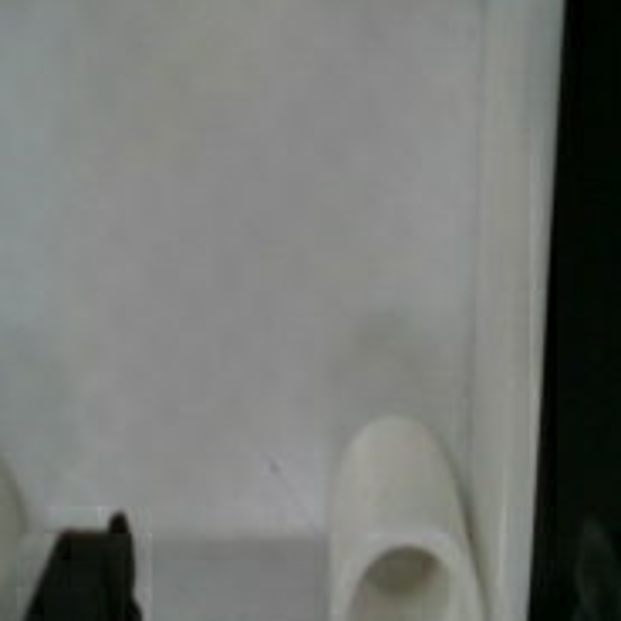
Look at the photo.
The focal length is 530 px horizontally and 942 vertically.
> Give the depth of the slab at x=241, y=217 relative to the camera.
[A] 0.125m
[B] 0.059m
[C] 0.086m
A
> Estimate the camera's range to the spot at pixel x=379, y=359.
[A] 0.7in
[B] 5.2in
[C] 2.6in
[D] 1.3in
B
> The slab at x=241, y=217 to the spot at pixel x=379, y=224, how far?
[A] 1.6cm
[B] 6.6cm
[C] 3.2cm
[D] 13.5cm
C
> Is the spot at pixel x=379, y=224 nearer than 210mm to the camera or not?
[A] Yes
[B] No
A
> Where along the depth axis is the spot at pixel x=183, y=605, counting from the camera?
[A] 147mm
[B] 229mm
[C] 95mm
A
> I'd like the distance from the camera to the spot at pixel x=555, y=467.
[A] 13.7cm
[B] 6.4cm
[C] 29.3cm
A
